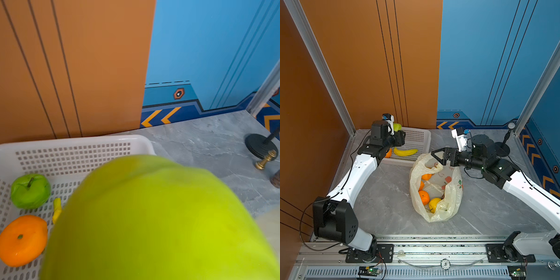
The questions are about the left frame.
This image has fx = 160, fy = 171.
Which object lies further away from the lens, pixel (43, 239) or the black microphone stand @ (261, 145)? the black microphone stand @ (261, 145)
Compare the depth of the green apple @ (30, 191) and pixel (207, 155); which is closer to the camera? the green apple @ (30, 191)
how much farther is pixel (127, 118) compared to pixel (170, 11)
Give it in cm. 18.1 cm
